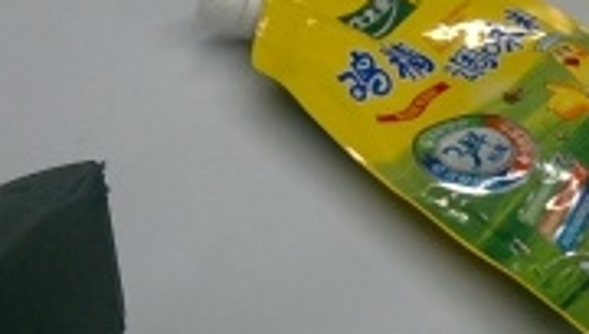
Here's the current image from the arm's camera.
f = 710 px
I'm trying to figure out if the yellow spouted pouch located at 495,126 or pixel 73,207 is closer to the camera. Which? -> Pixel 73,207.
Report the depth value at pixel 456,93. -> 26 cm.
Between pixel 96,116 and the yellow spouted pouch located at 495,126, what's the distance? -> 13 cm.
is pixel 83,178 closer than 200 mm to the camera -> Yes.
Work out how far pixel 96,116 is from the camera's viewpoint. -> 25 cm.
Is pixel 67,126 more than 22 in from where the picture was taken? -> No.
